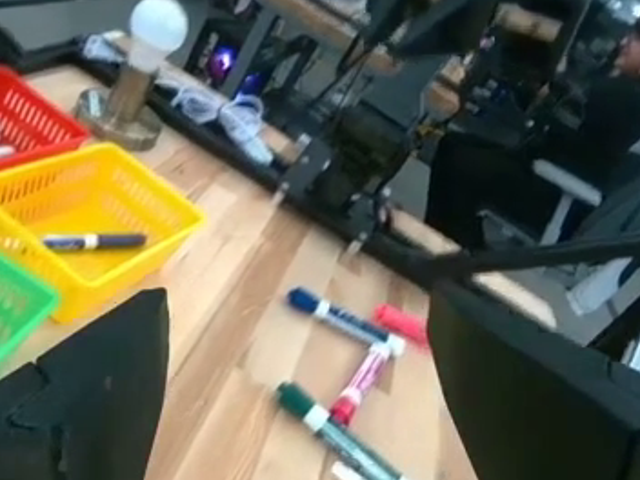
> The spot at x=300, y=150 is how far from the camera in m? No need to be exact.
0.84 m
> Which is nearer to us in this shot, the spot at x=220, y=310 or the spot at x=317, y=20?
the spot at x=220, y=310
> What's the camera depth reading for the spot at x=244, y=199 in m? No need to be exact.
0.66 m
> Which one's nearer, the spot at x=471, y=206 or the spot at x=246, y=479?
the spot at x=246, y=479
> please estimate depth for the spot at x=519, y=124
Measure in m. No need to be exact.
2.32 m
